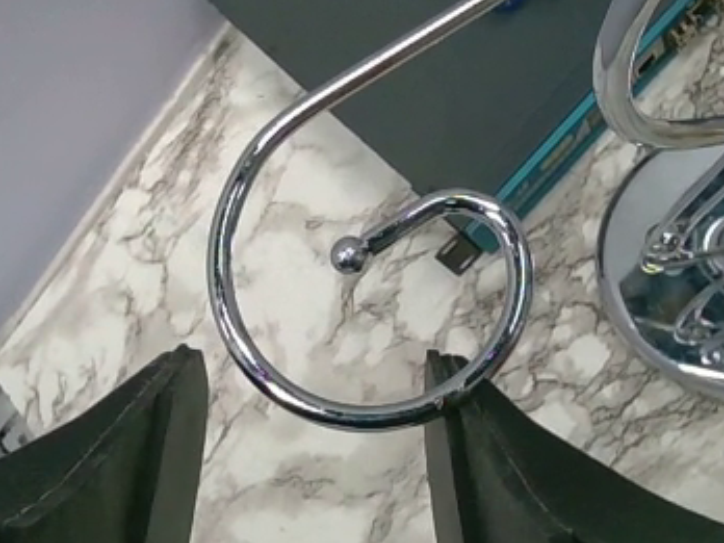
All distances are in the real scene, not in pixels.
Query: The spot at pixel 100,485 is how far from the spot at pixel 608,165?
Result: 41.0 cm
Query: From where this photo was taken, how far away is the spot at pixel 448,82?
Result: 46.2 cm
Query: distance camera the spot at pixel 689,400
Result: 41.0 cm
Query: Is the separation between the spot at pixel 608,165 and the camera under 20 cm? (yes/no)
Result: No
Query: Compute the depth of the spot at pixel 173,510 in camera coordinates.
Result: 13.1 cm
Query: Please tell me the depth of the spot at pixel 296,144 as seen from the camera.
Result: 55.2 cm
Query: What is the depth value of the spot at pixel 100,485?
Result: 9.2 cm
